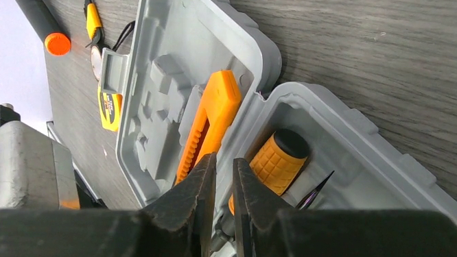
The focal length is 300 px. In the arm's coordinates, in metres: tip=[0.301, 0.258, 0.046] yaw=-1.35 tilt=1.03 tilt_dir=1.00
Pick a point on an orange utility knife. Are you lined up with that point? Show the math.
Orange utility knife: at (220, 101)
Spot straight below the gripper: (269, 148)
Offset right in the picture ≈ -0.011 m
Offset up in the picture ≈ 0.028 m
Picture right, in the arm's axes = (cos(yaw), sin(yaw)) = (cos(-1.35), sin(-1.35)) = (0.219, -0.976)
Picture up, in the arm's axes = (-sin(yaw), cos(yaw)) = (0.976, 0.219)
Move = offset right * picture right + offset up * picture up = -0.011 * (0.219, -0.976) + 0.028 * (0.976, 0.219) = (0.025, 0.017) m
Goal = tip + move = (0.301, 0.258) + (0.025, 0.017) = (0.326, 0.275) m
Distance to move = sqrt(0.025^2 + 0.017^2) = 0.030 m
Lined up (within 0.02 m)? 0.030 >= 0.02, so no
